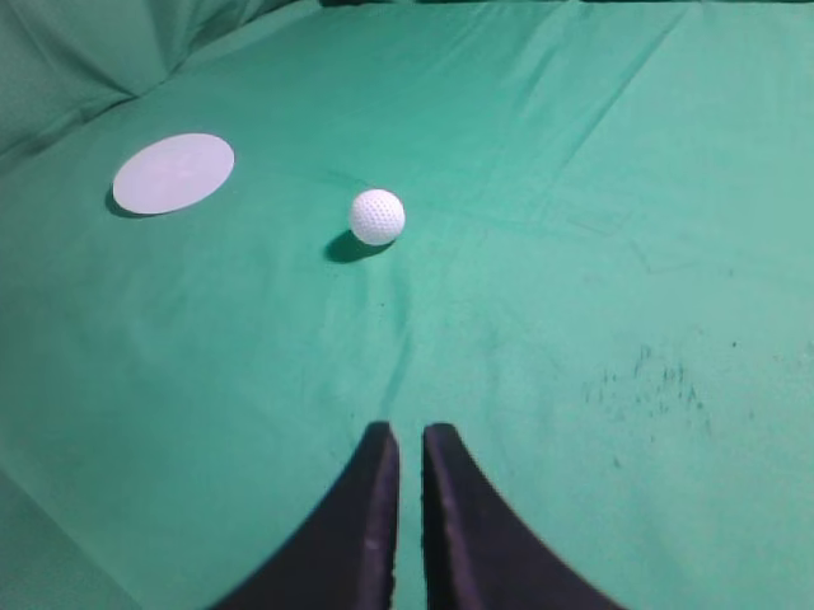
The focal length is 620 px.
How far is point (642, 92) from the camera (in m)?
0.526
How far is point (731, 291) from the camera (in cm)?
35.2
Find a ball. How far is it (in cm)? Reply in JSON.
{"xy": [377, 210], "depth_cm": 43.8}
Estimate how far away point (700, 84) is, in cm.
51.2
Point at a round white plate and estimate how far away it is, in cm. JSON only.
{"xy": [179, 170], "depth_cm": 62.0}
